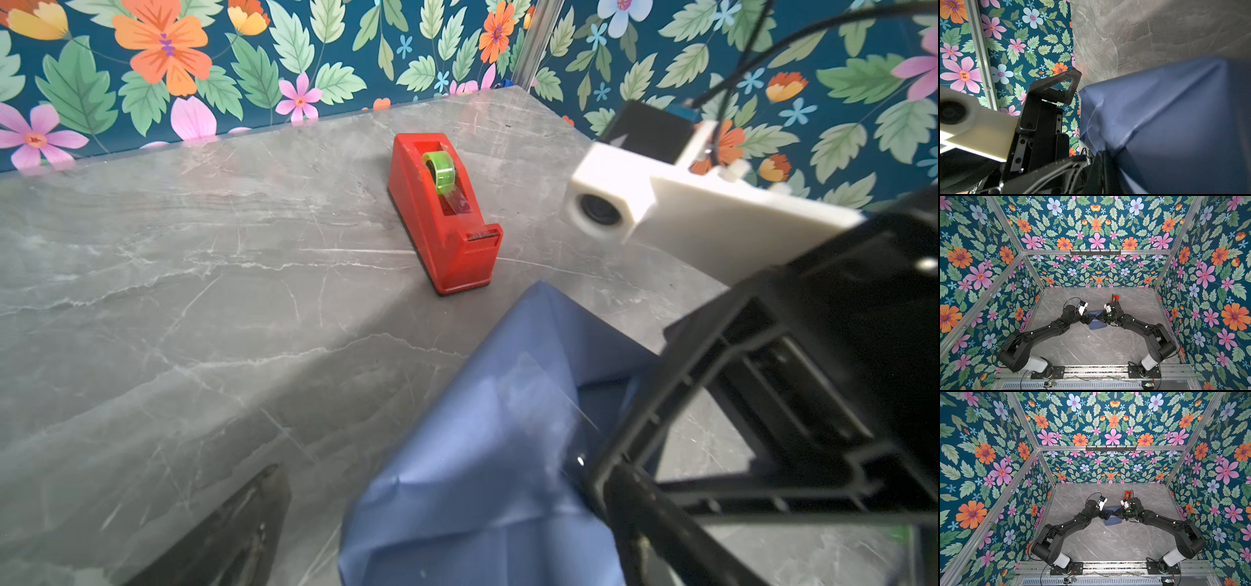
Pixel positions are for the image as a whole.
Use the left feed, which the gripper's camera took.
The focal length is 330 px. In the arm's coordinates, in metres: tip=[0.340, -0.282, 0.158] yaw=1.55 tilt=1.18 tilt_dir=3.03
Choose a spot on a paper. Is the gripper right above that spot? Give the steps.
Paper: pixel (482, 457)
Where the gripper would land: (438, 494)
Error right in the picture ~ 0.016 m
Error up in the picture ~ 0.011 m
Picture right, in the arm's axes = (cos(yaw), sin(yaw)) = (cos(1.55), sin(1.55)) = (0.021, 1.000)
Picture up, in the arm's axes = (-sin(yaw), cos(yaw)) = (-1.000, 0.021)
Move = error right * picture right + error up * picture up = 0.016 * (0.021, 1.000) + 0.011 * (-1.000, 0.021) = (-0.011, 0.016) m
Goal = tip + move = (0.340, -0.282) + (-0.011, 0.016) = (0.329, -0.266) m
Length of the move = sqrt((-0.011)**2 + 0.016**2) = 0.019 m
Lined up (within 0.02 m)? 0.019 < 0.02, so yes
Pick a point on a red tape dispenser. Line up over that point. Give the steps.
Red tape dispenser: pixel (447, 213)
Where the gripper would land: (438, 494)
Error right in the picture ~ 0.019 m
Error up in the picture ~ 0.232 m
Picture right, in the arm's axes = (cos(yaw), sin(yaw)) = (cos(1.55), sin(1.55)) = (0.021, 1.000)
Picture up, in the arm's axes = (-sin(yaw), cos(yaw)) = (-1.000, 0.021)
Move = error right * picture right + error up * picture up = 0.019 * (0.021, 1.000) + 0.232 * (-1.000, 0.021) = (-0.232, 0.024) m
Goal = tip + move = (0.340, -0.282) + (-0.232, 0.024) = (0.108, -0.258) m
Length of the move = sqrt((-0.232)**2 + 0.024**2) = 0.233 m
Already lined up (within 0.02 m)? 0.233 >= 0.02, so no
